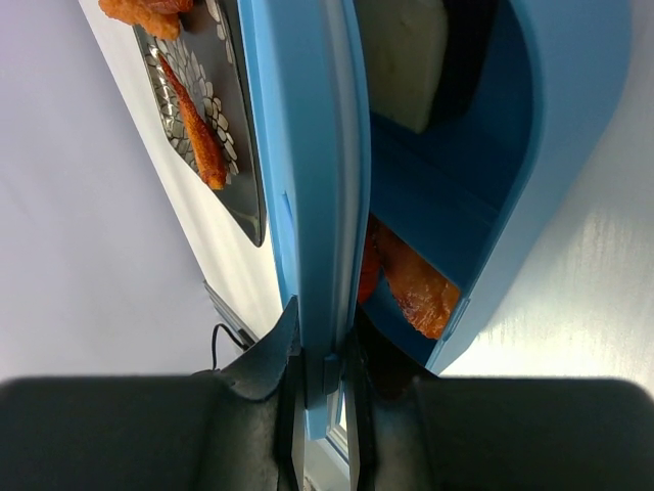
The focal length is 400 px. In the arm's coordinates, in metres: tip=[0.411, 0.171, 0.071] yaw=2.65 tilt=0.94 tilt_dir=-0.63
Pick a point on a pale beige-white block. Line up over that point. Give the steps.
Pale beige-white block: at (403, 52)
Spot straight below the gripper: (402, 256)
Gap right in the image ≈ -0.005 m
Gap up in the image ≈ 0.080 m
Image right, in the arm's axes = (cos(yaw), sin(yaw)) = (cos(2.65), sin(2.65)) = (-0.882, 0.472)
Image up, in the arm's axes = (-sin(yaw), cos(yaw)) = (-0.472, -0.882)
Move = gap right × image right + gap up × image up = -0.005 × (-0.882, 0.472) + 0.080 × (-0.472, -0.882) = (-0.033, -0.073) m
Target = tip + move = (0.411, 0.171) + (-0.033, -0.073) = (0.378, 0.098) m
Length of the move = √((-0.033)² + (-0.073)²) = 0.080 m
Already lined up (within 0.02 m)? 0.080 ≥ 0.02, so no
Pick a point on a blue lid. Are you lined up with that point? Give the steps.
Blue lid: at (307, 184)
Spot straight below the gripper: (402, 256)
Gap right in the image ≈ 0.030 m (as if seen from straight overhead; perspective puts the point's pixel left of the landing spot)
Gap up in the image ≈ 0.079 m
Image right, in the arm's axes = (cos(yaw), sin(yaw)) = (cos(2.65), sin(2.65)) = (-0.882, 0.472)
Image up, in the arm's axes = (-sin(yaw), cos(yaw)) = (-0.472, -0.882)
Move = gap right × image right + gap up × image up = 0.030 × (-0.882, 0.472) + 0.079 × (-0.472, -0.882) = (-0.064, -0.056) m
Target = tip + move = (0.411, 0.171) + (-0.064, -0.056) = (0.347, 0.115) m
Length of the move = √((-0.064)² + (-0.056)²) = 0.085 m
Lined up (within 0.02 m)? 0.085 ≥ 0.02, so no
